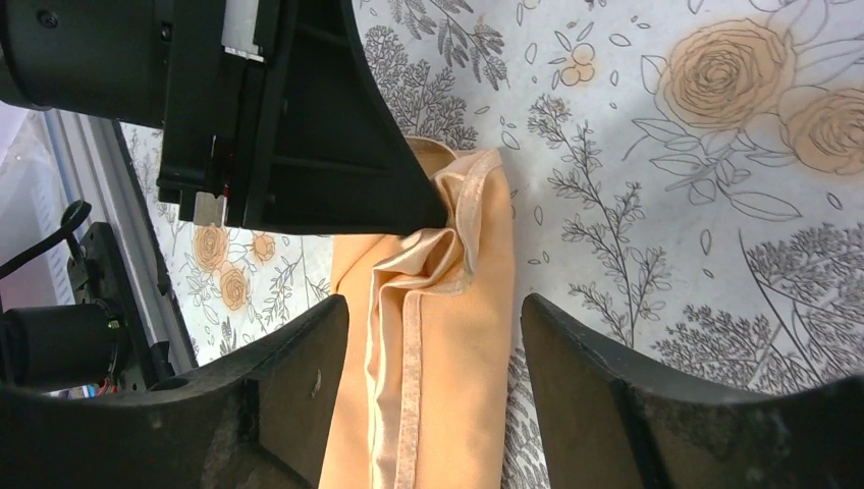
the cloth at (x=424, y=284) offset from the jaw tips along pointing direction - 2.1 centimetres.
